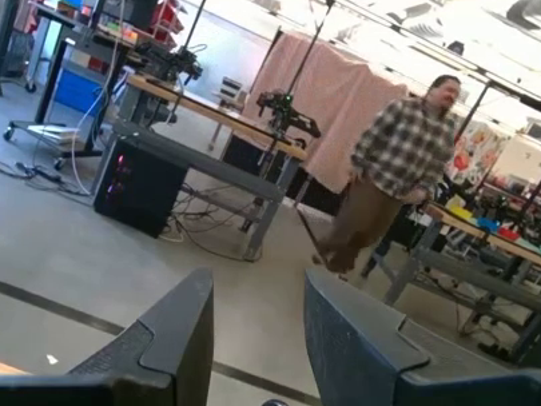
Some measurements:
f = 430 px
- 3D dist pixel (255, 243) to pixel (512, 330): 2.47 meters.
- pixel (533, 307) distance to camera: 3.39 meters.
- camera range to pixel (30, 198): 2.49 meters.
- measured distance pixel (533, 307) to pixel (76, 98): 4.37 meters.
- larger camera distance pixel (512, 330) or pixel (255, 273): Pixel (512, 330).
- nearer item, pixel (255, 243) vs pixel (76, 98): Pixel (255, 243).
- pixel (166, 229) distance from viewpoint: 3.00 meters.
